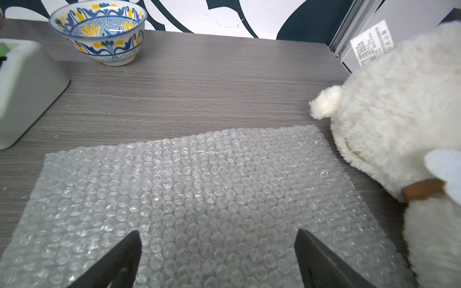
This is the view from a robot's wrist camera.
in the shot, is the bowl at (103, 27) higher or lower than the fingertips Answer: The bowl at (103, 27) is higher in the shot.
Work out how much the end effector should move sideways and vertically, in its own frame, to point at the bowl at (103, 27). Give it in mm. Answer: The gripper should go 209 mm left and 133 mm up.
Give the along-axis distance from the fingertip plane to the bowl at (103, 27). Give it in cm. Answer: About 26.7 cm.
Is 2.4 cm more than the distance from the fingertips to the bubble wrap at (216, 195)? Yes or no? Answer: no
